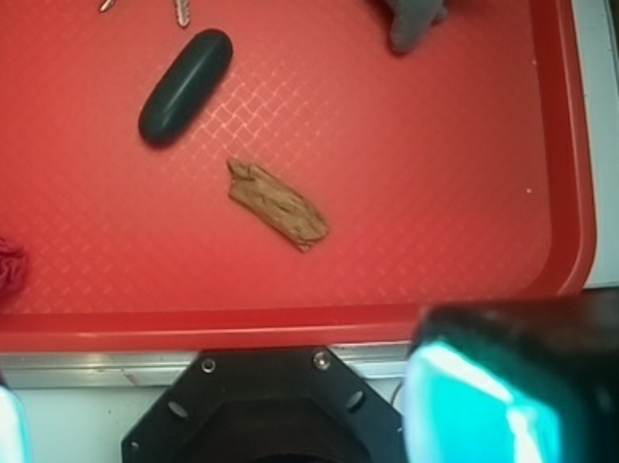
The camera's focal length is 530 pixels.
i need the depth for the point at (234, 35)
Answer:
0.307m
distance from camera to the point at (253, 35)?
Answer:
0.309m
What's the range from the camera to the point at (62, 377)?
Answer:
0.292m
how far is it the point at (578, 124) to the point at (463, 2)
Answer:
0.101m
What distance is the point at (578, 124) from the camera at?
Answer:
0.328m
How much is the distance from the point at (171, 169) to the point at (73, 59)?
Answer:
0.089m
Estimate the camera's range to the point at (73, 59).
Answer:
0.290m
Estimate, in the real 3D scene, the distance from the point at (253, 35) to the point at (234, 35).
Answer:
0.012m
